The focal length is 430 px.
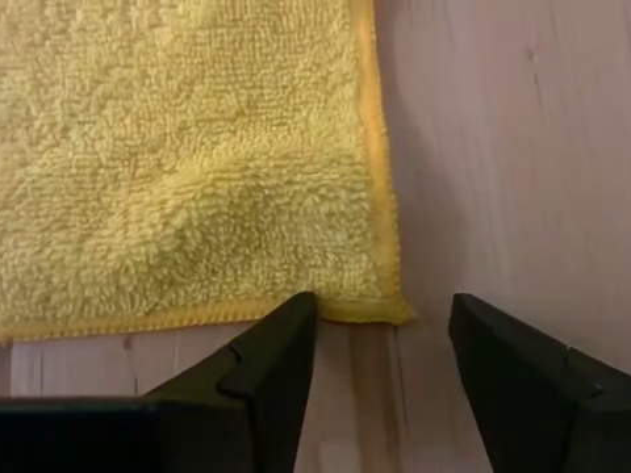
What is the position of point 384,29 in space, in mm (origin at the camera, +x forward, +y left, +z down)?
(107, -18, -52)

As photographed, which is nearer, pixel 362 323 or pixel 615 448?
pixel 615 448

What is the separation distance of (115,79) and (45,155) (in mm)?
26

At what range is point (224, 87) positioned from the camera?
0.11 meters

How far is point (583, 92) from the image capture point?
0.325 feet

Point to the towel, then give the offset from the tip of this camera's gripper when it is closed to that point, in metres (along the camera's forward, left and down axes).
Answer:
(153, 172), offset (0.001, 0.060, -0.036)

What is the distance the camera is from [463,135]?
0.10 m

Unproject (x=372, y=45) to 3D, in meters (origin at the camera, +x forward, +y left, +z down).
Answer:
(0.106, -0.015, -0.048)

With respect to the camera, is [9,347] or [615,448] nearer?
[615,448]

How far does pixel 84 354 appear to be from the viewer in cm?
10.4

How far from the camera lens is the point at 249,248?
4.11 inches

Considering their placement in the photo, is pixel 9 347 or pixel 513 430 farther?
pixel 9 347

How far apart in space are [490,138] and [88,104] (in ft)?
0.33

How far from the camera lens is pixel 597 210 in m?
0.10

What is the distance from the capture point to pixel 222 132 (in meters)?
0.11

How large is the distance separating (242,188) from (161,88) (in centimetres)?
3.5

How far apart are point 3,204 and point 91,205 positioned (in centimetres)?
2.2

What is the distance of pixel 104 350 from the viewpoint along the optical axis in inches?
4.10
